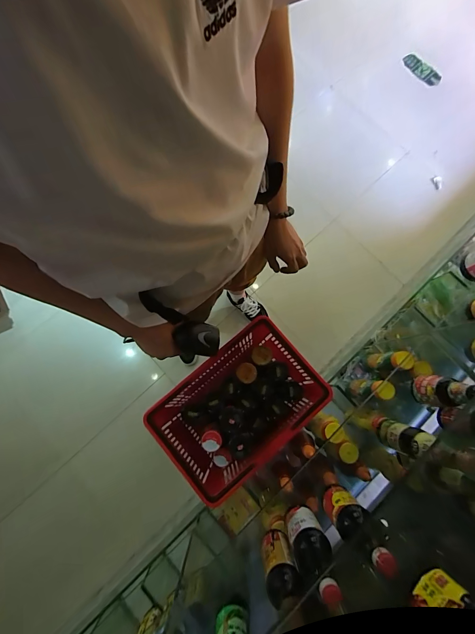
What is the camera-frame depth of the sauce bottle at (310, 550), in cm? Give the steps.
Edge pixels: (297, 506), (331, 607)
Physical span across the view: about 19.9 cm
Span in the image = sqrt((331 - 297)^2 + (607 - 506)^2) = 107 px
Focal length: about 290 px
Depth = focal length * physical span / span in the image = 290 * 19.9 / 107 = 53.9 cm
